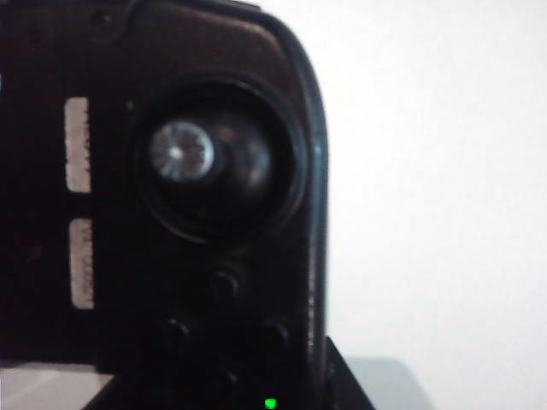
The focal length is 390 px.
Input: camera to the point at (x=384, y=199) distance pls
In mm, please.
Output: Approximately 114 mm.
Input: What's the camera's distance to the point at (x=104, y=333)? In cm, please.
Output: Maybe 8.6 cm.
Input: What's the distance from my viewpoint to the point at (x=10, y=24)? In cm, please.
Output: The depth is 8.4 cm.
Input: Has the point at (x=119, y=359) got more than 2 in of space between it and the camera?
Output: yep
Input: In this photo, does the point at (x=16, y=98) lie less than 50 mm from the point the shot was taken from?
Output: nope
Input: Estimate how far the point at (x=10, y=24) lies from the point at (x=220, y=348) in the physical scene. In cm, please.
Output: My estimate is 8.3 cm.
